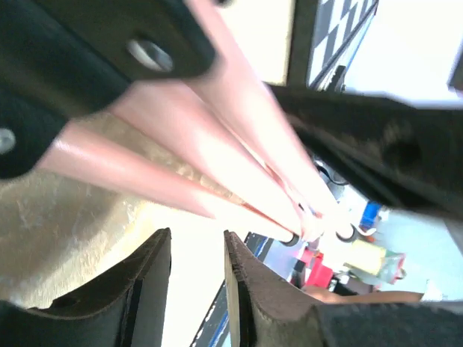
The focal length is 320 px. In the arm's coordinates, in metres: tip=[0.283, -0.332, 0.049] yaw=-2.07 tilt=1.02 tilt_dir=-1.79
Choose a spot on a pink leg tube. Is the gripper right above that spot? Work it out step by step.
Pink leg tube: at (84, 156)
Spot straight below the gripper: (132, 205)
Gap right in the picture ≈ -0.047 m
Gap up in the picture ≈ 0.065 m
Picture right, in the arm's axes = (cos(yaw), sin(yaw)) = (cos(-2.07), sin(-2.07)) = (-0.479, -0.878)
Picture up, in the arm's axes = (-sin(yaw), cos(yaw)) = (0.878, -0.479)
Move = gap right × picture right + gap up × picture up = -0.047 × (-0.479, -0.878) + 0.065 × (0.878, -0.479) = (0.080, 0.010) m
Goal = tip + move = (0.283, -0.332) + (0.080, 0.010) = (0.363, -0.322) m
Length of the move = √(0.080² + 0.010²) = 0.081 m
Lined up (within 0.02 m)? 0.081 ≥ 0.02, so no
